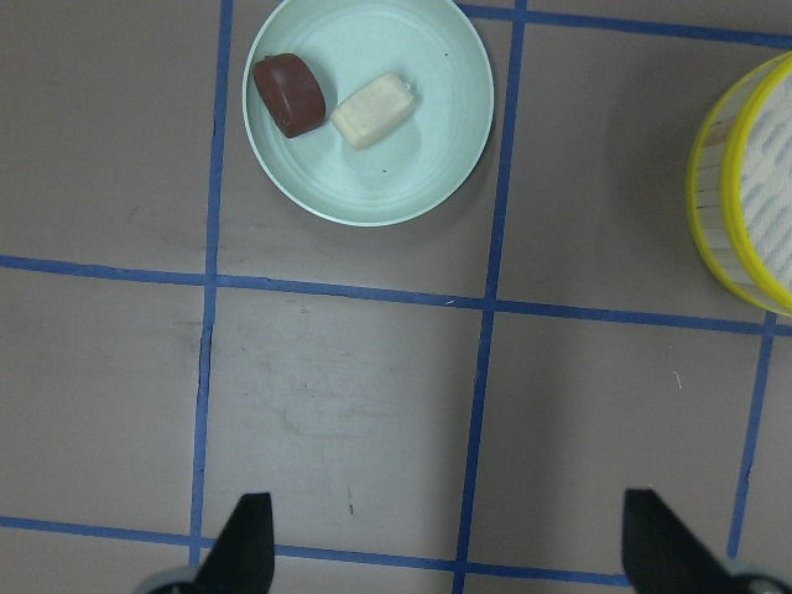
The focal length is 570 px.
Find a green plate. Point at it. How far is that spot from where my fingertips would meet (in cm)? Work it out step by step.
Where the fingertips would meet: at (443, 504), depth ≈ 16.0 cm
Green plate: at (353, 42), depth ≈ 47.0 cm
Ahead = object depth - fingertip depth = 47.0 - 16.0 = 31.0 cm
Right of the fingertips ≈ -5.1 cm
Down from the fingertips ≈ -26.7 cm
Total distance = sqrt(ahead^2 + right^2 + down^2) = sqrt(31.0^2 + (-5.1)^2 + (-26.7)^2) = 41.2 cm
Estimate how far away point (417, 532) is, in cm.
51.2
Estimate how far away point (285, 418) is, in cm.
50.4
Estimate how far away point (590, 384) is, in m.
0.50
